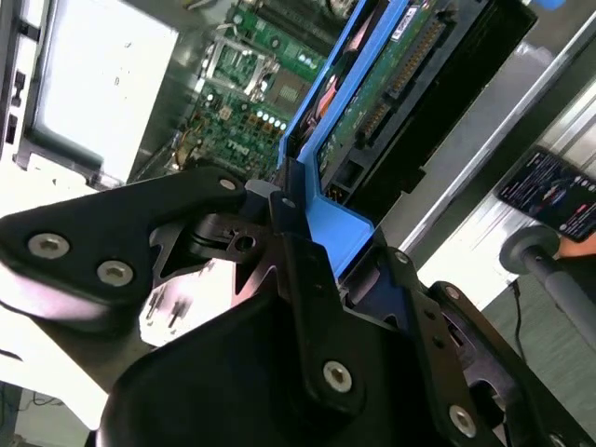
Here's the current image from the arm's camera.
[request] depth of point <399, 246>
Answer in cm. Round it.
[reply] 33
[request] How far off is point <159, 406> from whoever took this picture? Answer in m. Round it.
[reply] 0.05
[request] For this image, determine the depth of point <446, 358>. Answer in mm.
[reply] 82
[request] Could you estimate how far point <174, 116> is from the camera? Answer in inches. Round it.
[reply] 15
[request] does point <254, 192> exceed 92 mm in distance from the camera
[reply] Yes
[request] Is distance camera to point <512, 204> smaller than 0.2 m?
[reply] No
